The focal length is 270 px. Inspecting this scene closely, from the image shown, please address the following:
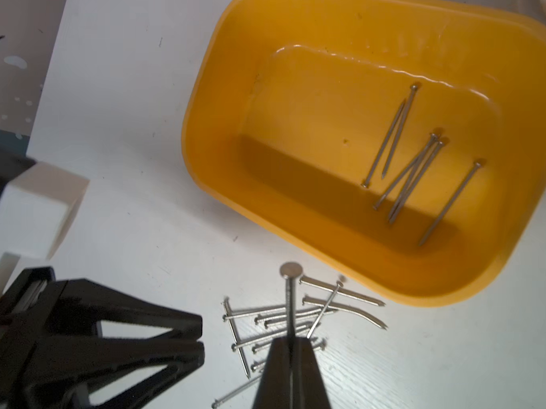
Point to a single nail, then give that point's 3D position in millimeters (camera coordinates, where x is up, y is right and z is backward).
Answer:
(290, 293), at (-28, 6, -92)

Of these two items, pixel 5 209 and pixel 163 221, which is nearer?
pixel 5 209

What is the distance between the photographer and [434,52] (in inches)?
7.11

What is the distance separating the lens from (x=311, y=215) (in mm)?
244

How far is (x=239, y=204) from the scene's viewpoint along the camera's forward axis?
212mm

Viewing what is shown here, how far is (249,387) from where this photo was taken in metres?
0.27

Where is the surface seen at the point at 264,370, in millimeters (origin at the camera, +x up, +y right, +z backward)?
(-45, -2, -79)

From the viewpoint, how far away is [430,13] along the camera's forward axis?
0.16 m

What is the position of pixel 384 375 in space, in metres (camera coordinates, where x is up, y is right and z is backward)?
(-0.131, 0.092, -0.218)

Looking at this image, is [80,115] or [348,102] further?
[80,115]

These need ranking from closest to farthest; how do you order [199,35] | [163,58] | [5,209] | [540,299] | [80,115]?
[5,209] → [540,299] → [199,35] → [163,58] → [80,115]

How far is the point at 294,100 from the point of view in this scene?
10.13 inches

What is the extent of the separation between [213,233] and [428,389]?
9.10 inches

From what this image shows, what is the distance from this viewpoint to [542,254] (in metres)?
0.18

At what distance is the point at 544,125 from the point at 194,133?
242mm

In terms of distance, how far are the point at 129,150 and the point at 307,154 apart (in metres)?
0.24

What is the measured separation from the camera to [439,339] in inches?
7.94

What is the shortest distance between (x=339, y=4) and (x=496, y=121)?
139mm
